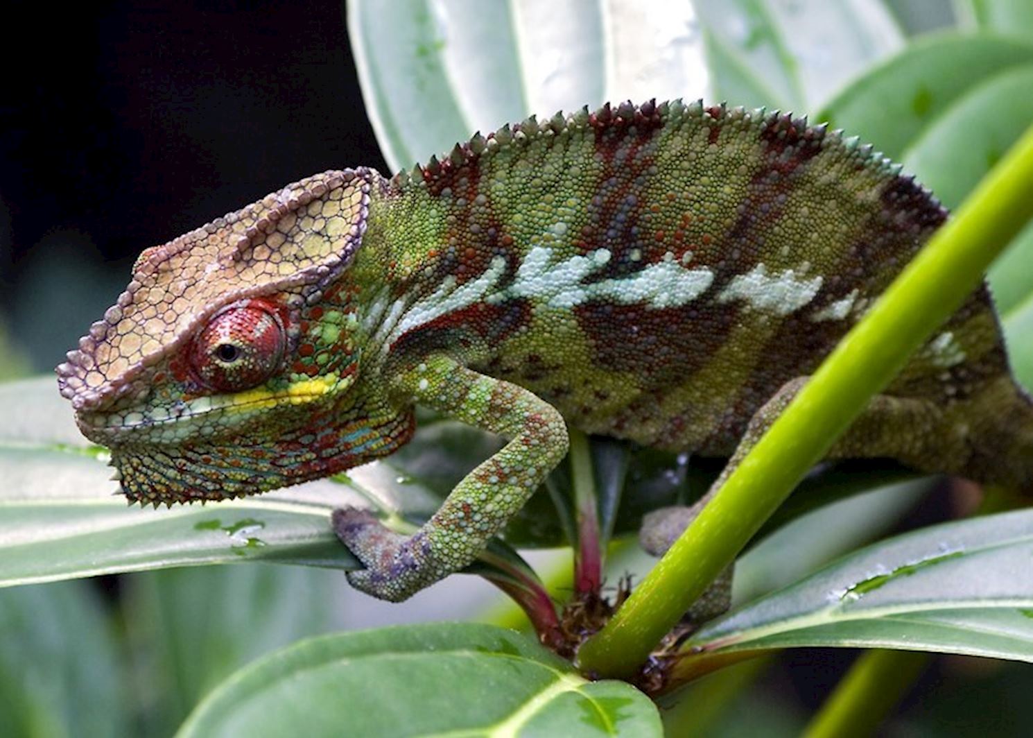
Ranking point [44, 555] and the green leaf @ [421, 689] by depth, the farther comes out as point [44, 555].
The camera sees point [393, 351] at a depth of 367 millimetres.
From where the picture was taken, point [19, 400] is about 382 millimetres away.
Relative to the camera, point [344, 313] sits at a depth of 352 millimetres.
